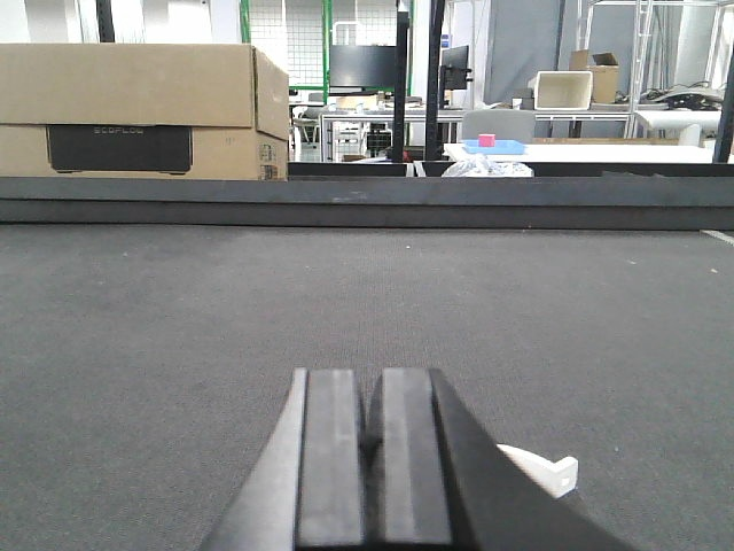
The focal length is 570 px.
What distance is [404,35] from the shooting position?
1718 mm

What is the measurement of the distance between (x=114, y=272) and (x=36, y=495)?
1.407 feet

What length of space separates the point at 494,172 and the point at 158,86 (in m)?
0.998

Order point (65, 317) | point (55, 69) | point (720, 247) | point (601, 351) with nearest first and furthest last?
point (601, 351) < point (65, 317) < point (720, 247) < point (55, 69)

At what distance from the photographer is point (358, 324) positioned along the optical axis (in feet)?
1.898

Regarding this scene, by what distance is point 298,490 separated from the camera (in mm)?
80

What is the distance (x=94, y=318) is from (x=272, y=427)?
0.955 ft

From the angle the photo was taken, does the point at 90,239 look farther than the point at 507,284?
Yes

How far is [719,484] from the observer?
0.351m

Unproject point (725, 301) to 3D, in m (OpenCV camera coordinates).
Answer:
(0.401, 0.049, 0.637)

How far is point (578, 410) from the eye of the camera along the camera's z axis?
43.1cm

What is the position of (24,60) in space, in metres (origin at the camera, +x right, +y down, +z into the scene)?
(-0.552, -0.321, 0.929)

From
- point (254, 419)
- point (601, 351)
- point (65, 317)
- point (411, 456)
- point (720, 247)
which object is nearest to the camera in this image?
point (411, 456)

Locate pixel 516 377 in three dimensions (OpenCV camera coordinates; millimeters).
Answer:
(127, 100, 478)

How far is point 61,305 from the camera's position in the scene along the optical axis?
24.74 inches

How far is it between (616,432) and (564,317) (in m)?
0.207

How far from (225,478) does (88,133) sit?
78.5 cm

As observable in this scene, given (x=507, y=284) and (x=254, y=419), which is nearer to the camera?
(x=254, y=419)

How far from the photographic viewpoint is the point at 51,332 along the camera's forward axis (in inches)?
22.20

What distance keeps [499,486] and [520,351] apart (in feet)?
1.524

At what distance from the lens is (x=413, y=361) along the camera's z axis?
19.87 inches

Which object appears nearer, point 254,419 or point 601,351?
point 254,419

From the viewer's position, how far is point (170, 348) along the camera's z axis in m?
0.529
